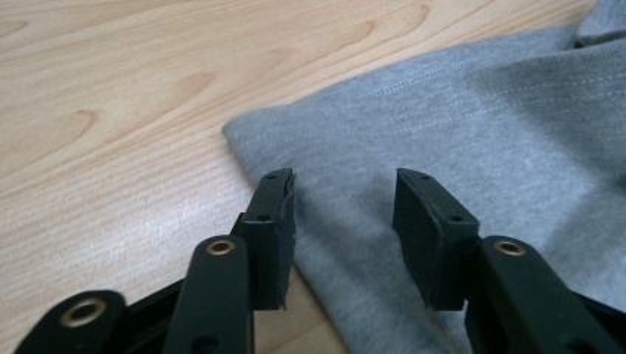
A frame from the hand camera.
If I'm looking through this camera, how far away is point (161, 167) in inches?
about 4.8 inches
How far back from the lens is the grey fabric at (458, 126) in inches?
about 4.9 inches
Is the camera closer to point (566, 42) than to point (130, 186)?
no
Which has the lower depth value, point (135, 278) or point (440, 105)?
point (135, 278)
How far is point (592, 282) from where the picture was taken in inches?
about 3.5 inches
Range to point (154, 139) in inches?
about 5.0 inches
